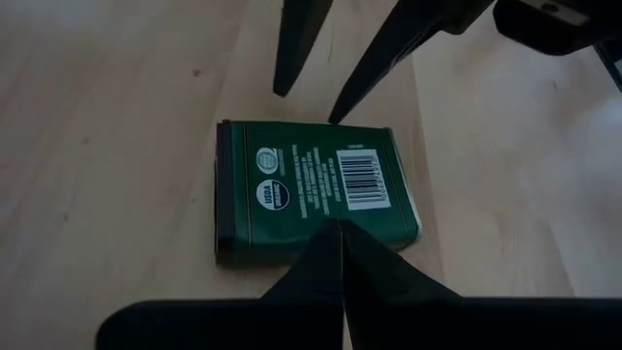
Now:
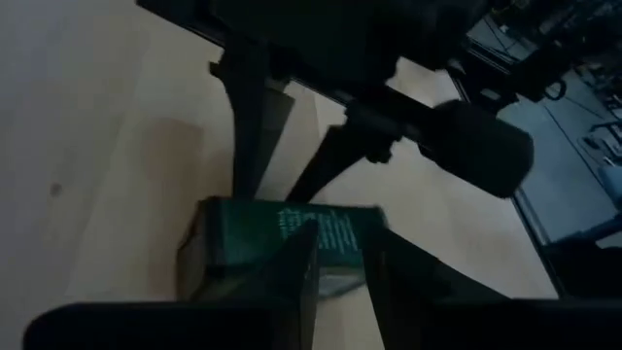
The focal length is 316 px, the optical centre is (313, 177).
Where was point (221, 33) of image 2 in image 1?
out of view
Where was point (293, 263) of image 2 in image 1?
on the gripper
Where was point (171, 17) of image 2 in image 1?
moved
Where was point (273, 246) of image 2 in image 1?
moved
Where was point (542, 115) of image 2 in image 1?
out of view
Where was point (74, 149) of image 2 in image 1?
[204, 48]
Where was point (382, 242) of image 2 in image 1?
on the gripper
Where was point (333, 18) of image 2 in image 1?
moved
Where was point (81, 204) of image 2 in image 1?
[211, 86]
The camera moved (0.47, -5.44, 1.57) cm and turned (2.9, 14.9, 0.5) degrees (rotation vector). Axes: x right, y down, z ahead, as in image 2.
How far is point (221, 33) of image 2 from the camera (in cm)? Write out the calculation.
Match in image 1: out of view, so can't triangulate
Depth by eye ≈ 15.3 cm
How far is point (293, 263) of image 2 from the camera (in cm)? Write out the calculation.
Match in image 1: it moves with the camera, so can't triangulate
Depth by eye ≈ 7.1 cm
